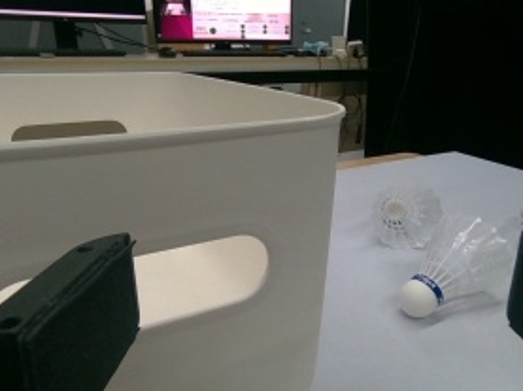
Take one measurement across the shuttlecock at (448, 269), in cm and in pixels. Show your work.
Actual span ≈ 5.1 cm
Edge pixels: (424, 255), (485, 290)
Span in pixels = √((485 - 424)² + (290 - 255)²) = 70 px
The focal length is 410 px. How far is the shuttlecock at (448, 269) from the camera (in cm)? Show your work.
Distance from the camera = focal length × actual span / span in pixels = 410 × 5.1 / 70 = 29.9 cm
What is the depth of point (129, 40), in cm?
193.2
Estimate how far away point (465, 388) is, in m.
0.224
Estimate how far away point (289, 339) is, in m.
0.176
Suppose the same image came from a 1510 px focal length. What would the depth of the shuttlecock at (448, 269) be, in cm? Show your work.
Distance from the camera = focal length × actual span / span in pixels = 1510 × 5.1 / 70 = 110.0 cm
